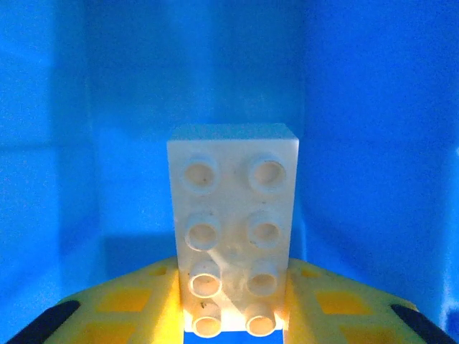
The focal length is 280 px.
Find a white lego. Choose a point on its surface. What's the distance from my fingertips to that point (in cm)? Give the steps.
Where the fingertips would meet: pixel (233, 274), depth ≈ 9.3 cm
White lego: pixel (233, 172), depth ≈ 7.0 cm
Ahead = object depth - fingertip depth = 7.0 - 9.3 = -2.3 cm
Right of the fingertips ≈ 0.0 cm
Down from the fingertips ≈ -3.4 cm
Straight-line distance = sqrt(ahead^2 + right^2 + down^2) = sqrt((-2.3)^2 + 0.0^2 + (-3.4)^2) = 4.1 cm
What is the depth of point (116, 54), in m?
0.155
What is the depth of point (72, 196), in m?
0.141
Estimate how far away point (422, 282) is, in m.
0.074
